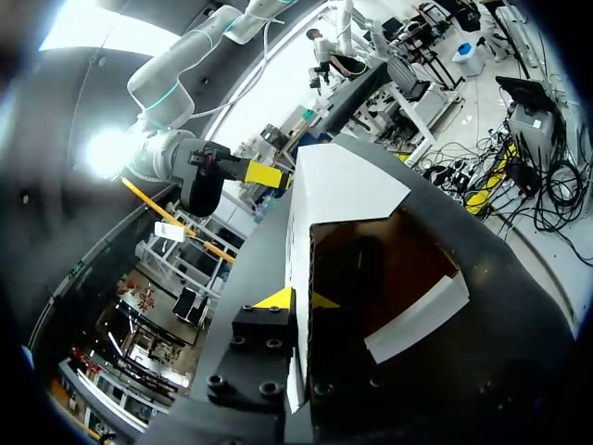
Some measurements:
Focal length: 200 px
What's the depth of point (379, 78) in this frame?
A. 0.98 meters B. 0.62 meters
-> A
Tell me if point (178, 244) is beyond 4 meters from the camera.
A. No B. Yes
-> A
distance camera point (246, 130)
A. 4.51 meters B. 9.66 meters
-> A
